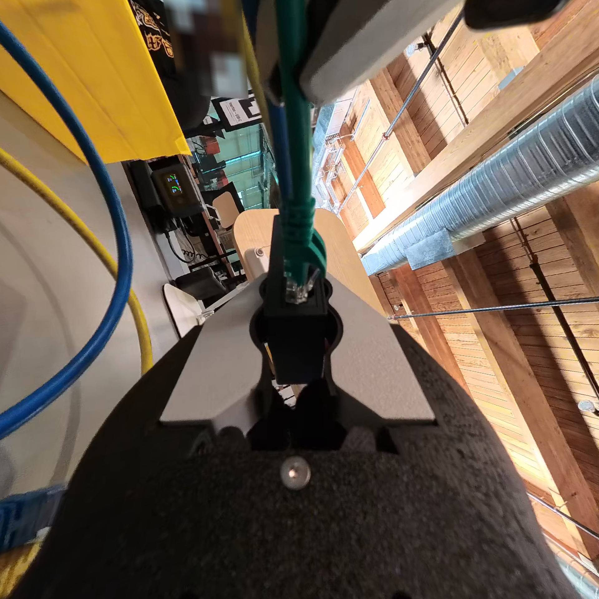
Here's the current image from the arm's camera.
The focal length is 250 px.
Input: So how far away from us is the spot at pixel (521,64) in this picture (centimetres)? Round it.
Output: 184 centimetres.
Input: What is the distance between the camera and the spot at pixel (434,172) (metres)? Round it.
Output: 2.53 metres.
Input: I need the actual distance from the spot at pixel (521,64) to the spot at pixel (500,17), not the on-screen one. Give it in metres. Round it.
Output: 2.80 metres.
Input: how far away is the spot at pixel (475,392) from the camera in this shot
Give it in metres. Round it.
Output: 4.11 metres.
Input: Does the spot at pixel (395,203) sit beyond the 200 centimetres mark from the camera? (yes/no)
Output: Yes.
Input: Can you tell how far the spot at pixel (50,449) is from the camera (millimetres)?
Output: 109 millimetres.
